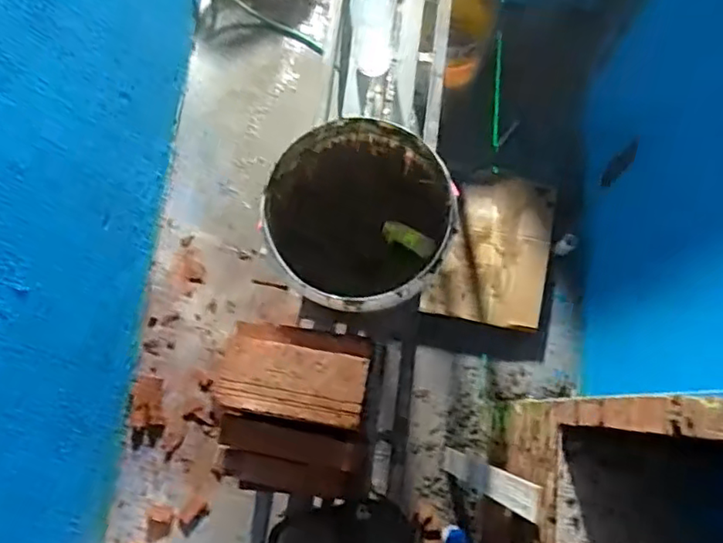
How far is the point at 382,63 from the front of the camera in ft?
4.507

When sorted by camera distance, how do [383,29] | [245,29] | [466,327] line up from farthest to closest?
[245,29], [466,327], [383,29]

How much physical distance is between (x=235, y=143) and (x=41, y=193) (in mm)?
886

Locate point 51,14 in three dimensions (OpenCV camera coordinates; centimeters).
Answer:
(-74.2, -61.4, 144.0)

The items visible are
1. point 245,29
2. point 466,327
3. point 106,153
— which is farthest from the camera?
point 245,29

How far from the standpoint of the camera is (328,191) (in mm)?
1293

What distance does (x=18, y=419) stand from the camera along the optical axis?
4.388 ft

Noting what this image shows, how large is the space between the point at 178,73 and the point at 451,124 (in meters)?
1.029

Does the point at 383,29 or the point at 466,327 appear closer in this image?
the point at 383,29

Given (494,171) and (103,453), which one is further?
(494,171)

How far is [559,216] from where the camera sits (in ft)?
6.542

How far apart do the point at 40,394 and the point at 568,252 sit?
157.8cm

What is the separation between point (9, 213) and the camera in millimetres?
1283

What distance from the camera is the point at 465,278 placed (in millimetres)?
1976

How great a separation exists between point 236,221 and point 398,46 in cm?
100.5

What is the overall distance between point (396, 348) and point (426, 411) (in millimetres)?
798

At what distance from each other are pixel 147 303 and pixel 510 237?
126.5cm

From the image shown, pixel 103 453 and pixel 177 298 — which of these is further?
pixel 177 298

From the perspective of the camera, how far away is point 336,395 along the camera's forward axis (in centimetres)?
88.2

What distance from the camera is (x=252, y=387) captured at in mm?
873

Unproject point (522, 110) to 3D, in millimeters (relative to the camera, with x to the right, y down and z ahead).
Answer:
(569, -567, 2128)

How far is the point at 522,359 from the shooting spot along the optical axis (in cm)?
197.8

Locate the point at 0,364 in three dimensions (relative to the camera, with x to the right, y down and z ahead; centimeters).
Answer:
(-75.9, 19.6, 126.5)
